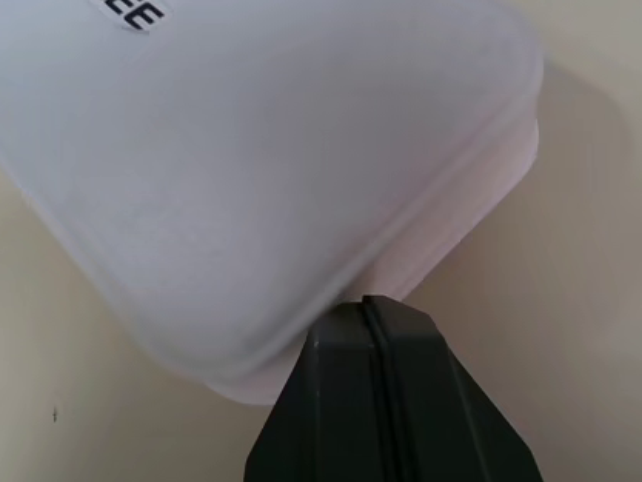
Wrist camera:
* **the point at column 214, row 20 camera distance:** 114 mm
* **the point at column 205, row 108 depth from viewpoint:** 104 mm
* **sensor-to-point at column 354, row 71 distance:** 100 mm
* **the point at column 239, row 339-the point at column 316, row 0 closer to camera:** the point at column 239, row 339
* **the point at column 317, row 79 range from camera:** 101 mm
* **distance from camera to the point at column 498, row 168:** 100 mm
